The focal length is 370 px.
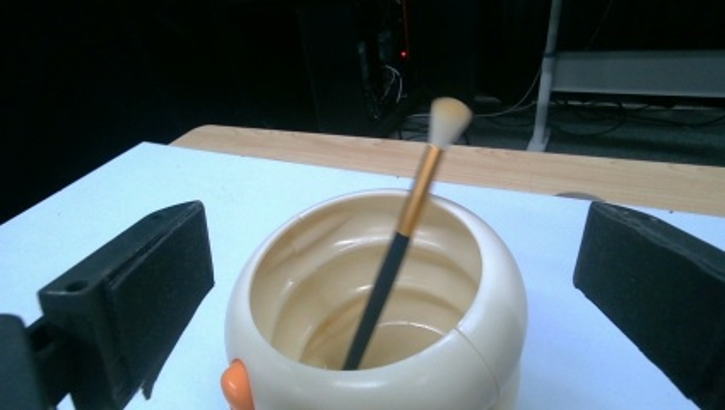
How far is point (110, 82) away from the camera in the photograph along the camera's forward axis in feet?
3.512

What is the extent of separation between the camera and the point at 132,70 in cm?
113.1

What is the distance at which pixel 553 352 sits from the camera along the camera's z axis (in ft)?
0.614

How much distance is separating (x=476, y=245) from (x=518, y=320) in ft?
0.086

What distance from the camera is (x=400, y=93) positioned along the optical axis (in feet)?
5.908

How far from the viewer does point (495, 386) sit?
10.1 centimetres

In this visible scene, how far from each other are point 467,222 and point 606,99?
198.1 centimetres

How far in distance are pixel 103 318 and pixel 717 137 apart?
2014 mm

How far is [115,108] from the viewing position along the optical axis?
1.093 meters

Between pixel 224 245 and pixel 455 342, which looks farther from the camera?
pixel 224 245

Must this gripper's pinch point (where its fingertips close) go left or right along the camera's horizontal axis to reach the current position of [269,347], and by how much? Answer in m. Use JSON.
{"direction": "left", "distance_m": 0.035}

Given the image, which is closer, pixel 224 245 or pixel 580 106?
pixel 224 245

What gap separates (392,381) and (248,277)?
0.202ft

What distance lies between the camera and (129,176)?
1.454 ft

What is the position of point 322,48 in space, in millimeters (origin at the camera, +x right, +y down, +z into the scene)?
(-140, -554, 1315)

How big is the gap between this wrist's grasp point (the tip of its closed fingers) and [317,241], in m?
0.060

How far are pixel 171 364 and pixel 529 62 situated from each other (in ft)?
5.484

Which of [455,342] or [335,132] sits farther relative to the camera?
[335,132]

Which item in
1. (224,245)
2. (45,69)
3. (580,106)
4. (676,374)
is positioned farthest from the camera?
(580,106)

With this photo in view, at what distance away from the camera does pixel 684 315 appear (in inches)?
2.55

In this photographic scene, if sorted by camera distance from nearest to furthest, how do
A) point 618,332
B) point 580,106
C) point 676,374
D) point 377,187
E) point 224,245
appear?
point 676,374
point 618,332
point 224,245
point 377,187
point 580,106

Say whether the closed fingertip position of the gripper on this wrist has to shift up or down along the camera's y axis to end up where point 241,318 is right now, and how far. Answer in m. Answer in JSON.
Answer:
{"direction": "down", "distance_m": 0.029}

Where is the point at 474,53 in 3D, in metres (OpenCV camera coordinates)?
(0.441, -0.592, 1.451)

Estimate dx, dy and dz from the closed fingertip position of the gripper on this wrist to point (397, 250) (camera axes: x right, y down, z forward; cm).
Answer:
(0.5, 1.1, 2.9)

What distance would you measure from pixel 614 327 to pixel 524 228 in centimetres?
8.5

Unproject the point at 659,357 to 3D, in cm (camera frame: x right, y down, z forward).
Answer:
(5.7, 2.9, 7.0)

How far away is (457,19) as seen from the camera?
1.435 metres
